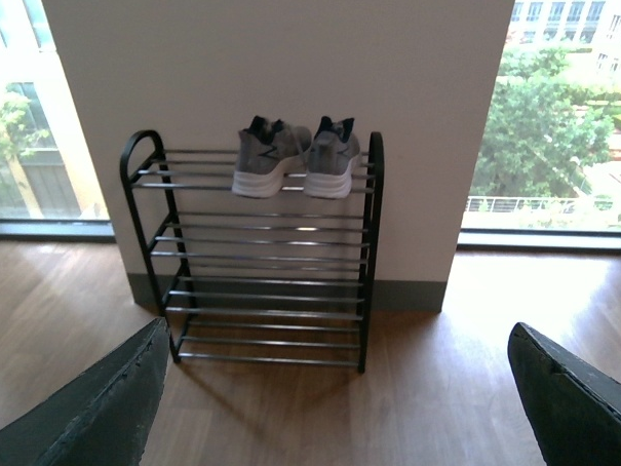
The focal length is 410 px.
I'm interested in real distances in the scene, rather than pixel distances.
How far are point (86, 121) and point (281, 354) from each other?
69.2cm

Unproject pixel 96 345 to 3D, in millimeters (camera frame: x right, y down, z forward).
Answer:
(-571, 301, 1073)

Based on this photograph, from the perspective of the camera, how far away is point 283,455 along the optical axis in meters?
0.82

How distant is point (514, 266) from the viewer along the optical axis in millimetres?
1392

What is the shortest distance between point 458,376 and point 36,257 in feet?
4.69

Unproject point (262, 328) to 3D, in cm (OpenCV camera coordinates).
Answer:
(-13.3, 26.5, 112.0)

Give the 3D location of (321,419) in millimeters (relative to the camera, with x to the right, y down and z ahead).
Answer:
(25, 410, 889)

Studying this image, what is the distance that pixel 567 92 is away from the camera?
1.32 m

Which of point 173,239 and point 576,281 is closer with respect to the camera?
point 173,239

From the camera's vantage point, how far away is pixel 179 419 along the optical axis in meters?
0.89

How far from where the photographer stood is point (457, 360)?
103.4 cm

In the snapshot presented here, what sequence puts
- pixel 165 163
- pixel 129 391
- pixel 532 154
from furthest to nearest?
pixel 532 154, pixel 165 163, pixel 129 391

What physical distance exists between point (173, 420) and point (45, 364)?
15.77 inches

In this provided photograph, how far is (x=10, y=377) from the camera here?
0.98 metres

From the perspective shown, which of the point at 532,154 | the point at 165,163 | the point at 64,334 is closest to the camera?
the point at 165,163

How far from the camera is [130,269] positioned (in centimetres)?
102.5

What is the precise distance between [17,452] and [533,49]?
4.979 feet

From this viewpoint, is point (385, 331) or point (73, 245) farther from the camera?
point (73, 245)

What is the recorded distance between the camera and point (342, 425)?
2.882ft

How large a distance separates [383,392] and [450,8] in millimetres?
801

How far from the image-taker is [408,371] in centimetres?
100.2

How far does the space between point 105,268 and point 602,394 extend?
58.97 inches

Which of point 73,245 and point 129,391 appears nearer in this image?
point 129,391
